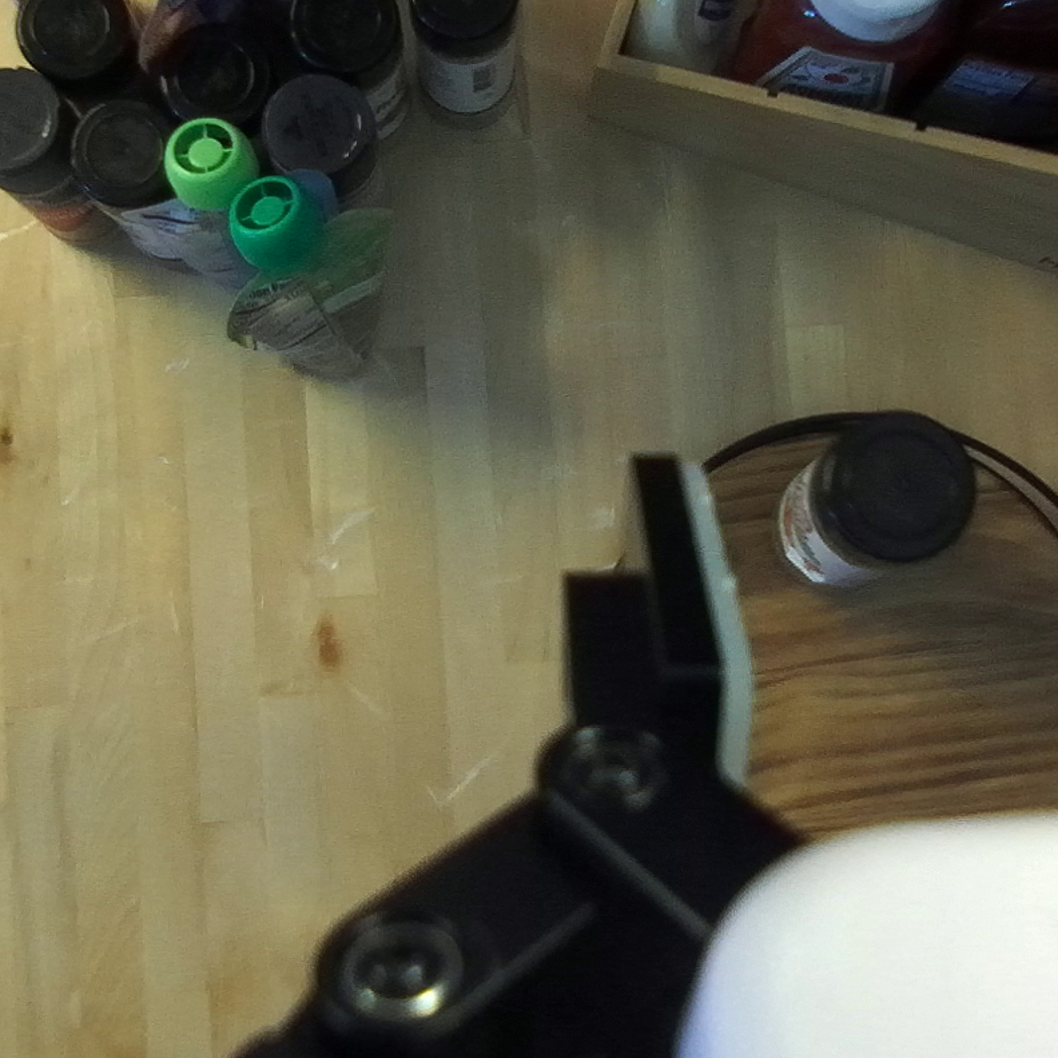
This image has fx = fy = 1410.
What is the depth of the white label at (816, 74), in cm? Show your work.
Real span ≈ 4.9 cm
Opposite edges: (772, 67), (888, 88)
Apparent span = √((888 − 772)² + (88 − 67)²) = 118 px
Depth = focal length × real span ÷ apparent span = 1410 × 4.9 ÷ 118 = 58.6 cm
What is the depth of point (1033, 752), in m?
0.623
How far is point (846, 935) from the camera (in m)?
0.074
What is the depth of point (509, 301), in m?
0.652
